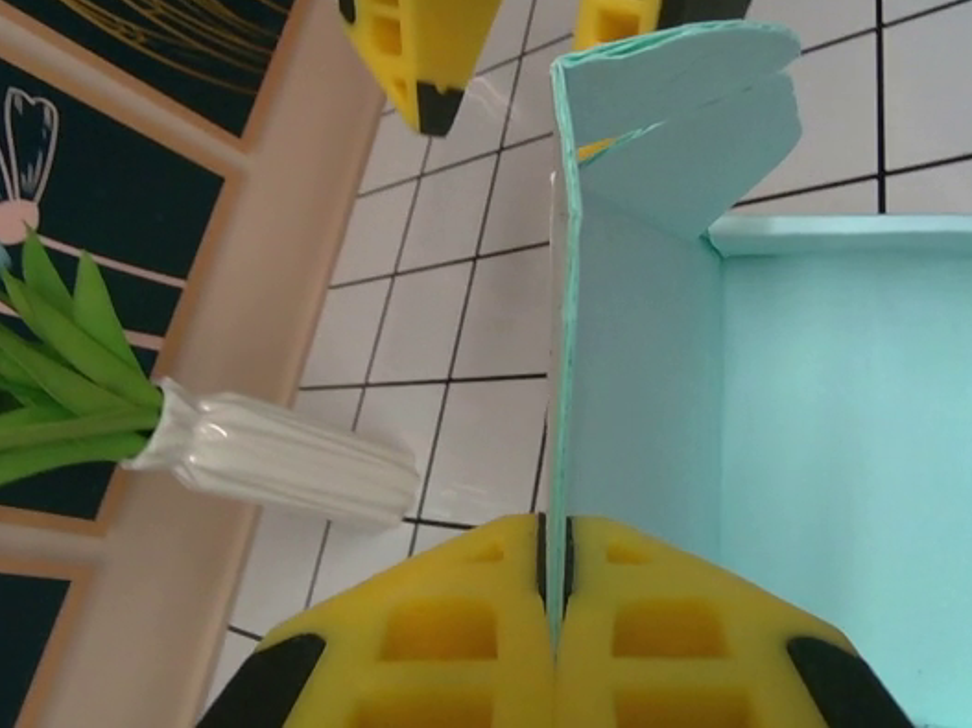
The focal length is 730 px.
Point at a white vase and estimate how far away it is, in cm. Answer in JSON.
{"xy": [231, 446], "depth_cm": 40.9}
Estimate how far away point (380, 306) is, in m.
0.628
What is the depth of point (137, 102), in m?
0.619
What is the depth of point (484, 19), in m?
0.217
